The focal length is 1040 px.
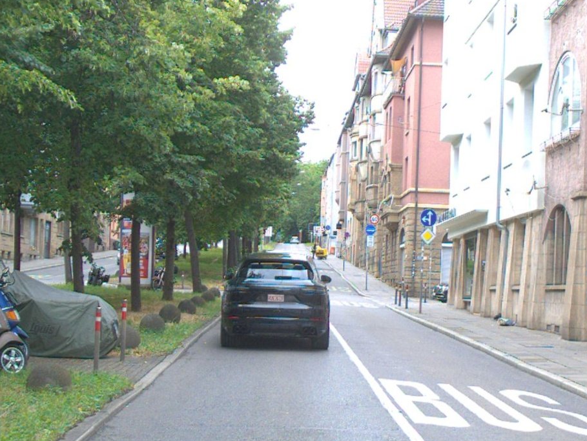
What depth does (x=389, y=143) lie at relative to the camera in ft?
206

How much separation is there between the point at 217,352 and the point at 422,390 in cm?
539

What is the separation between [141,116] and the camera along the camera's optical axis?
1623cm

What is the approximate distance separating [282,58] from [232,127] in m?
3.15

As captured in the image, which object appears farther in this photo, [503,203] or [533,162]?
[503,203]

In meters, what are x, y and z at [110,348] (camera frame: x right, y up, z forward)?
(-2.76, -1.84, 15.76)

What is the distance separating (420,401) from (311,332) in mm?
6126

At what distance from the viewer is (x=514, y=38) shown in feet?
93.3

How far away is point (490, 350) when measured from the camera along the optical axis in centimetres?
2081

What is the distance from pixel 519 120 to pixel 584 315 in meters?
7.95

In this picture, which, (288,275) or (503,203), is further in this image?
(503,203)

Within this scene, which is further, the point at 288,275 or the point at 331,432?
the point at 288,275

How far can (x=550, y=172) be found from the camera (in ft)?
87.5

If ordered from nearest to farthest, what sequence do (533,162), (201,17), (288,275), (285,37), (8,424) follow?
(8,424)
(288,275)
(201,17)
(285,37)
(533,162)

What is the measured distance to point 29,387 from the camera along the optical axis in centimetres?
1082

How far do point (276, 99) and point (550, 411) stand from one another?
65.4 feet

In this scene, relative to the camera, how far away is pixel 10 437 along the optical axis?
7.79 m

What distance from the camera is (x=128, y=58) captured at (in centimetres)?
1600

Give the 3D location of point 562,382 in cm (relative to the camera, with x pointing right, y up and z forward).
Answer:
(402, -231, 1548)

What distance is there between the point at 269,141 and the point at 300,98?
6.24ft

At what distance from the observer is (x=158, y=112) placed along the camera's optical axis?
16598mm

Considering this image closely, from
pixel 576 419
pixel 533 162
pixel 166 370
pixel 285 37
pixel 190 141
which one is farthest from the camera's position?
pixel 533 162

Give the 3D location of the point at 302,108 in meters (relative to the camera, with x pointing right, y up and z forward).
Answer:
(0.30, 3.40, 33.38)
